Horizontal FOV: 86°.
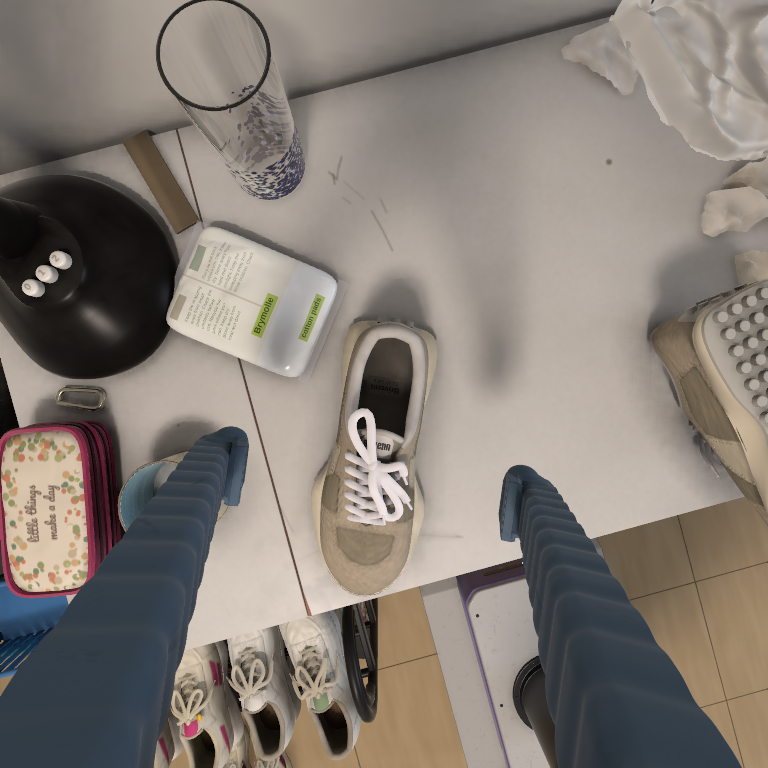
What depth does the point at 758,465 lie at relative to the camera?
35.8 centimetres

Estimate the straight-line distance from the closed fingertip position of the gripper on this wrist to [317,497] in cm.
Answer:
14.5

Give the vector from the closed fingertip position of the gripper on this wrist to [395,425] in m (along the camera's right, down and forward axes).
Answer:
(0.018, -0.026, 0.119)

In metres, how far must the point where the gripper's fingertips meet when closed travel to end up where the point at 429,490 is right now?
0.162

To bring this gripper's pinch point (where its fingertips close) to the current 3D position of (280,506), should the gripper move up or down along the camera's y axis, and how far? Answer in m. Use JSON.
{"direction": "down", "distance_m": 0.063}

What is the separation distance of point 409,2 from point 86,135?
0.344m

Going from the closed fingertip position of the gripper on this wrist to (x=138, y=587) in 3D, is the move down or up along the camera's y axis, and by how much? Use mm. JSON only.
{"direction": "up", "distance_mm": 22}

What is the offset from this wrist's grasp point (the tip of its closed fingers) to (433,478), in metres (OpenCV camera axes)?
(0.060, 0.033, 0.145)

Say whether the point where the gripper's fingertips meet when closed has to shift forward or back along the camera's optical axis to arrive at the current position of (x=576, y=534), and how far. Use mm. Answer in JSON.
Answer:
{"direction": "back", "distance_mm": 118}

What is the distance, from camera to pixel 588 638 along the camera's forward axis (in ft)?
0.320

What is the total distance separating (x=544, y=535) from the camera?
0.171m

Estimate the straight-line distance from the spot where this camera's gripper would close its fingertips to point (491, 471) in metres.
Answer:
0.192

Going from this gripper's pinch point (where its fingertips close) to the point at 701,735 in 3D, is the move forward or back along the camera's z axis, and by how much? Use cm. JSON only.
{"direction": "back", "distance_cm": 22.4}

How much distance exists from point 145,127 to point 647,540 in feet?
4.949

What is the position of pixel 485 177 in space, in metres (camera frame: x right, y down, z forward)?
(0.109, -0.221, 0.439)

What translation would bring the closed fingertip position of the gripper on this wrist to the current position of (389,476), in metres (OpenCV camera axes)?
(0.011, 0.009, 0.048)

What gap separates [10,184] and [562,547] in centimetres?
57.3

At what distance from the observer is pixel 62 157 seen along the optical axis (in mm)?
442

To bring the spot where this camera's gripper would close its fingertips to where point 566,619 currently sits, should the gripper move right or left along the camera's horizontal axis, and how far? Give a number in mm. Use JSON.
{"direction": "right", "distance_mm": 56}

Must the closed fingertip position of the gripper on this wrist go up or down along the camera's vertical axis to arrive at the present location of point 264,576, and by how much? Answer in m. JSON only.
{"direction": "down", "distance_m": 0.138}
